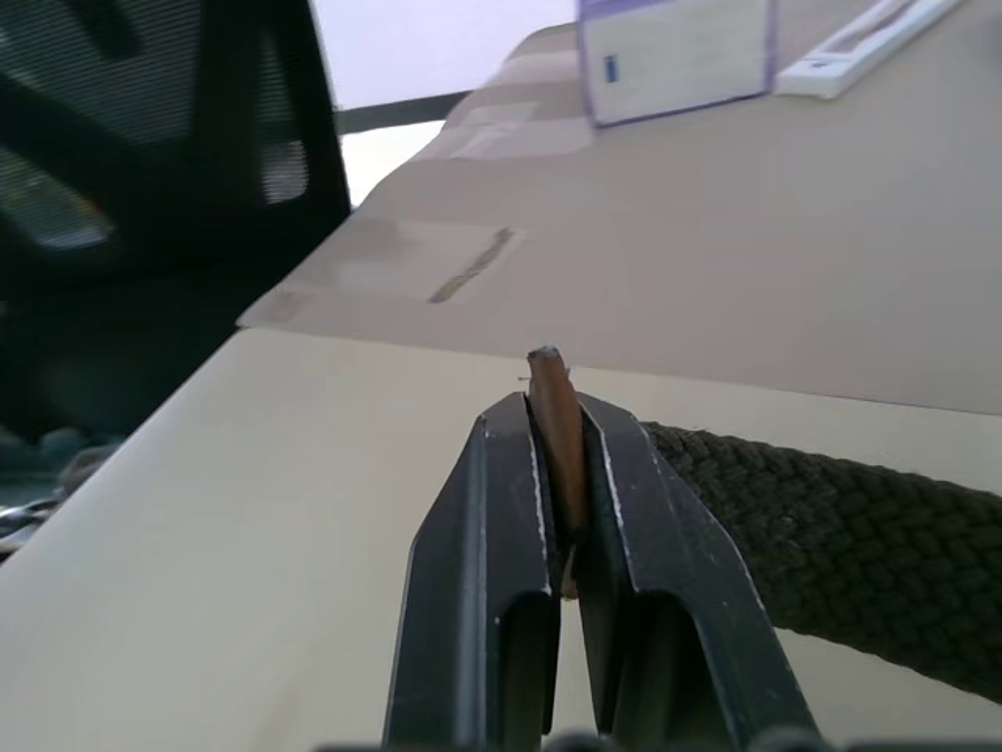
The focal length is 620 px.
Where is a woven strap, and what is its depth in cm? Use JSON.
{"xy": [874, 560], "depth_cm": 9.7}
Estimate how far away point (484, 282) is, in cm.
26.5
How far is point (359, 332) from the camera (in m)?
0.26
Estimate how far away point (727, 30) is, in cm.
30.2
